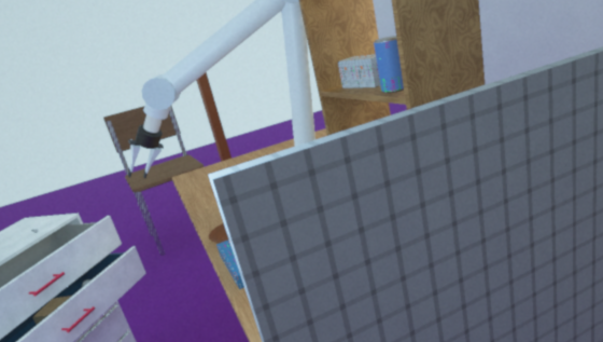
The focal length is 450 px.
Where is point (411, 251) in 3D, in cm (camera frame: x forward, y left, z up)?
(53.6, -13.3, -9.7)

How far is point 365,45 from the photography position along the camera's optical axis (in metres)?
1.351

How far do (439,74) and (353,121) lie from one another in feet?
1.365

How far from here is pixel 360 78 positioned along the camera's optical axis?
3.969ft

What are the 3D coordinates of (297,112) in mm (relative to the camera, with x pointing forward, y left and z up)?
(1386, 10, 176)

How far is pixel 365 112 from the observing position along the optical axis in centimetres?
139.6

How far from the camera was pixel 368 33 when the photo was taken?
1.349m

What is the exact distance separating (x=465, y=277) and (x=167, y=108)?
1.000 meters

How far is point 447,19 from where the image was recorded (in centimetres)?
97.8

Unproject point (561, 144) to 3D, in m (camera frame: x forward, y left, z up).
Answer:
(0.590, -0.349, 0.036)

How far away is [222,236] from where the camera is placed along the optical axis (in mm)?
1286

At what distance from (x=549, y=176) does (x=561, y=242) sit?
0.371ft

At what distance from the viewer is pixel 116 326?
1.845 meters

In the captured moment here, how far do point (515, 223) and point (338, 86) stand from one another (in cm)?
80.6

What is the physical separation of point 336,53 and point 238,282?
2.300 ft

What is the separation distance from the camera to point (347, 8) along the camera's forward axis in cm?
130.0

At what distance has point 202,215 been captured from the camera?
149.0 cm
